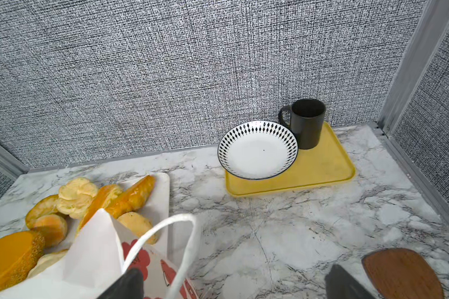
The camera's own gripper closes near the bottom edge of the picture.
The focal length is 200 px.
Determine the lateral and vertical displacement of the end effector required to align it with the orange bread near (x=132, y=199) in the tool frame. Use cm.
Move 23.8 cm to the left and 18.1 cm down.
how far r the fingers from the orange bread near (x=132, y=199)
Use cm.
Looks like 43.9 cm.
